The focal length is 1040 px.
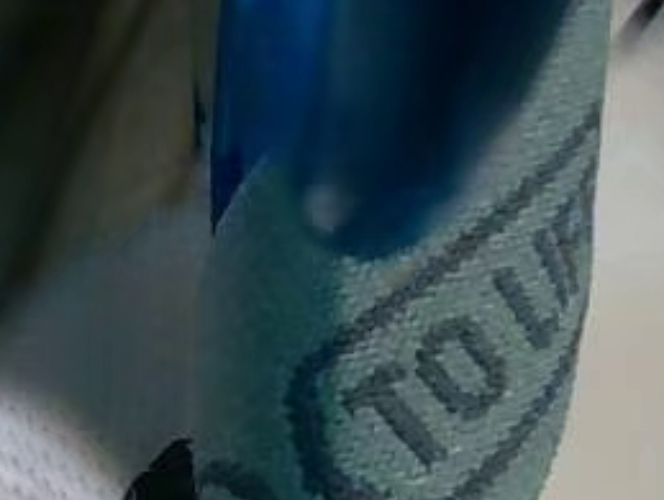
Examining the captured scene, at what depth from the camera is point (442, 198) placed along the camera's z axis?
0.07 metres

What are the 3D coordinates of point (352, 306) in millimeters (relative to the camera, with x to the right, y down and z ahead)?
(1, 4, 67)

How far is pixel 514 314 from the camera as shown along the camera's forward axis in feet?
0.23

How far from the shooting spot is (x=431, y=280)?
6.9 cm

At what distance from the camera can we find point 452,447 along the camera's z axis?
0.07m

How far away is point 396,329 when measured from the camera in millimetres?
67

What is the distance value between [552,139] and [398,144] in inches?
0.45

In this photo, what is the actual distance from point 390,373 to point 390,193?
0.01 meters

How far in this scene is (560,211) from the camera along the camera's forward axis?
76mm

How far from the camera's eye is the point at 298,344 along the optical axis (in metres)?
0.07

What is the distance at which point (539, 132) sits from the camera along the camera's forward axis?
0.248 feet

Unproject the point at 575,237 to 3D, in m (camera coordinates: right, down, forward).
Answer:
(0.016, -0.001, 0.077)

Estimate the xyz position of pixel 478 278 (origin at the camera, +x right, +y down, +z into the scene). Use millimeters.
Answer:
(9, 2, 70)

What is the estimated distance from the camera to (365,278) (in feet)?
0.22
